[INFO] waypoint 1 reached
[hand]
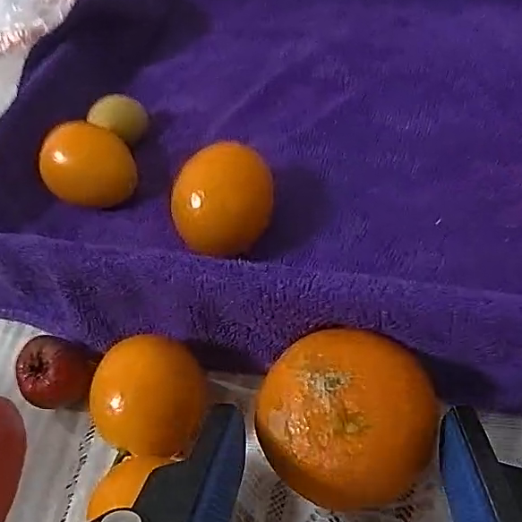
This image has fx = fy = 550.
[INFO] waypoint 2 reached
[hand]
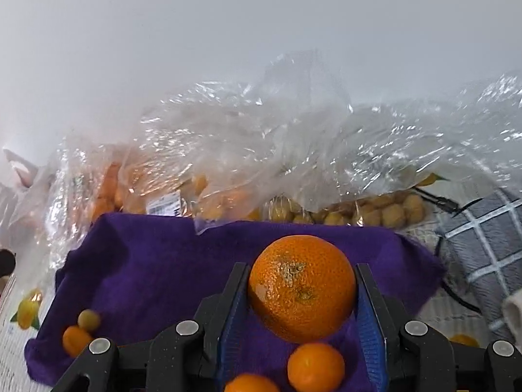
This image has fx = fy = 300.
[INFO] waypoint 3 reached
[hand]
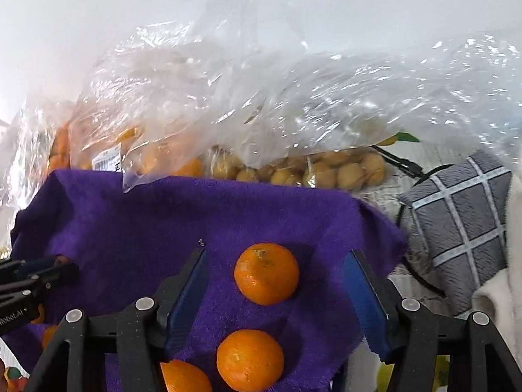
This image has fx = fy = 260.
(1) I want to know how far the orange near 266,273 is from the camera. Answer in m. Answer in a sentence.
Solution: The estimated depth of the orange near 266,273 from the camera is 0.15 m.
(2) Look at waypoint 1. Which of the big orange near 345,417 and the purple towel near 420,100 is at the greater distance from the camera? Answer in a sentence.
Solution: Between the big orange near 345,417 and the purple towel near 420,100, the object deeper in the scene is the purple towel.
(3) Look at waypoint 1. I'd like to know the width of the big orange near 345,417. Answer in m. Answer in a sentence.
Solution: Edge to edge, the big orange near 345,417 spans 0.04 m.
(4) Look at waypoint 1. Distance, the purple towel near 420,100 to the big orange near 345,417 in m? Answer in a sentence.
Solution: The actual distance between the purple towel near 420,100 and the big orange near 345,417 is close to 0.14 m.
